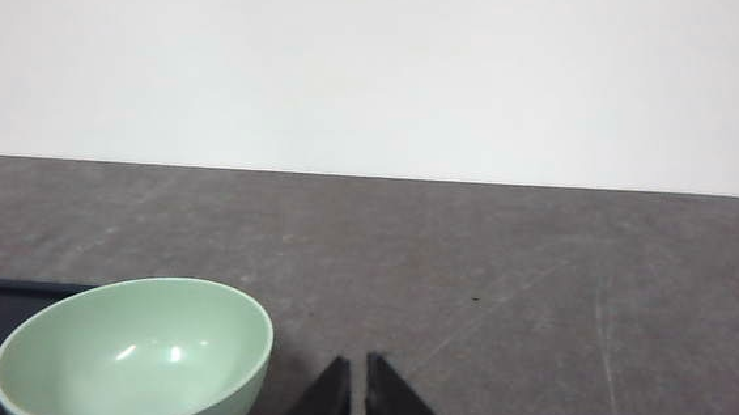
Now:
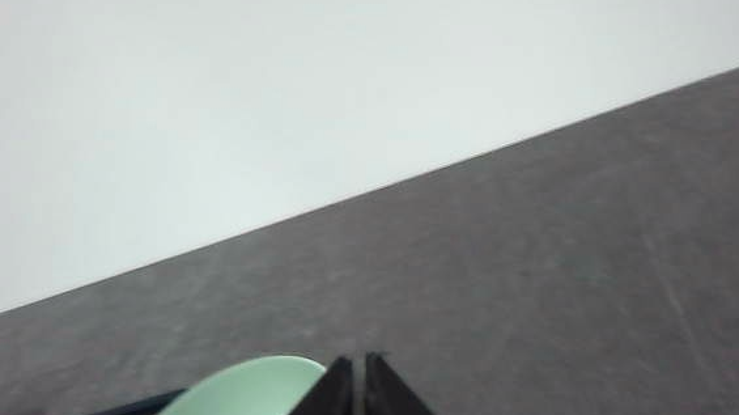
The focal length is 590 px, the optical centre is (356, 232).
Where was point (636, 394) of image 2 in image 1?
out of view
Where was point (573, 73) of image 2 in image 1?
[576, 141]
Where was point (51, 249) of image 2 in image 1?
[6, 108]
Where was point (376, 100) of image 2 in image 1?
[388, 91]
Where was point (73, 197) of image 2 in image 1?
[51, 64]
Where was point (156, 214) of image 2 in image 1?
[129, 115]
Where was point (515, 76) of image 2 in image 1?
[524, 123]
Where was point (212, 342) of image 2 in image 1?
[143, 254]
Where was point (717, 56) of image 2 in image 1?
[706, 178]
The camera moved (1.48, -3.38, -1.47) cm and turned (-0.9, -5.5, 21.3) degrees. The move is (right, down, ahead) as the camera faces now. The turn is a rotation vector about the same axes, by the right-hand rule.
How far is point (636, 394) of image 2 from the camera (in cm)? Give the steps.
In image 1: out of view, so can't triangulate
Estimated depth ~ 33.2 cm
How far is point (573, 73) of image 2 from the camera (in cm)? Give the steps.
In image 1: (576, 141)
Lens distortion: small
With the camera's turn undone = (576, 141) rotated by (0.9, 5.5, -21.3) degrees = (590, 40)
Parallax in y = 40 - 73 = -33 px
Pixels from centre = 40 - 232 = -192 px
Depth = (focal length * move down - pixels from centre * move ahead) / parallax = (590 * (-3.38) - (-192) * (-1.47)) / (-33) = (-1994.2 - 282.24) / (-33) = -2276.44 / (-33) = 69.0 cm
